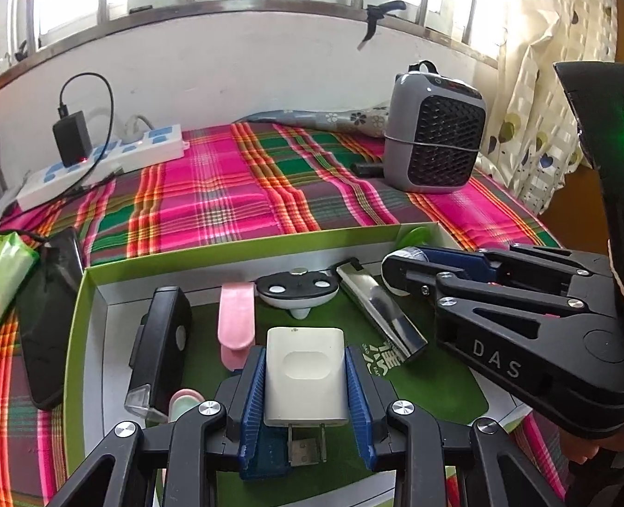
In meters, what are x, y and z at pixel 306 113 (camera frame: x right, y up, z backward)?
(-0.007, 0.212, -0.393)

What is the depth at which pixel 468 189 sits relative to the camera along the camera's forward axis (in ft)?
1.086

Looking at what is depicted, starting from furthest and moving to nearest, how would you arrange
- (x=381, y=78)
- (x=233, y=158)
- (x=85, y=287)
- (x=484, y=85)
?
(x=484, y=85), (x=381, y=78), (x=233, y=158), (x=85, y=287)

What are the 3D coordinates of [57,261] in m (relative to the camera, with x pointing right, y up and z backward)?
(-0.207, -0.001, -0.164)

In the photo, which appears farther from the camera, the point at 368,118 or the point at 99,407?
the point at 368,118

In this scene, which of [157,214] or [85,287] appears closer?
[85,287]

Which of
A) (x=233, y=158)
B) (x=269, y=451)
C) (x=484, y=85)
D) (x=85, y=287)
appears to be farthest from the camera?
(x=484, y=85)

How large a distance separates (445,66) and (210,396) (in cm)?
65.8

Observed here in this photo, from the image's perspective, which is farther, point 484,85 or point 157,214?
point 484,85

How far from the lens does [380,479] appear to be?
0.321 ft

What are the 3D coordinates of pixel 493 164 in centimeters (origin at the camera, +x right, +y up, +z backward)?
(35.1, 18.1, -45.6)

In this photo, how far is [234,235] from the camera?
0.702ft

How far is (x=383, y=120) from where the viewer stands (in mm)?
385

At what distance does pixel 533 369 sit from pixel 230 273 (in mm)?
152

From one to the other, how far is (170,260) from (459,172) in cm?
28.7

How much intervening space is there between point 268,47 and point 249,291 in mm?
408

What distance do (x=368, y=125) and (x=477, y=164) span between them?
0.208m

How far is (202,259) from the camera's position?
14.9cm

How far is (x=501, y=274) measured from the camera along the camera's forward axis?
0.419 feet

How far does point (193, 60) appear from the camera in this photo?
0.333m

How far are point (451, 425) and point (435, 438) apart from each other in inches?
0.50

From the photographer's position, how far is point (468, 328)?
8.1 centimetres

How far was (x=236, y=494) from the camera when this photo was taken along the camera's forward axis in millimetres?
86
